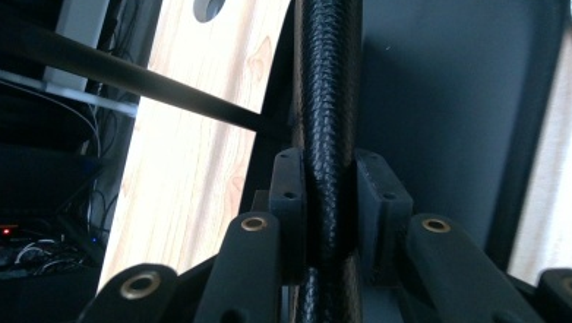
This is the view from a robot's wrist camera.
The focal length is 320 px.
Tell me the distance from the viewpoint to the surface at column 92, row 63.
0.133 metres.
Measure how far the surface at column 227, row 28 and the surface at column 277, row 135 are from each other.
0.142 metres.
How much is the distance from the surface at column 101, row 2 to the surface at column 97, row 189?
0.870 metres.
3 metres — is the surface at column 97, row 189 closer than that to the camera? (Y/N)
Y.
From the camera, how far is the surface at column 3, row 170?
1.215 metres.
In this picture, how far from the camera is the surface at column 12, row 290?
1.189 metres.
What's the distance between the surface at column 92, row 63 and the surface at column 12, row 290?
1.492 metres.
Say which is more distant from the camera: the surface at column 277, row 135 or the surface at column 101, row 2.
The surface at column 101, row 2.
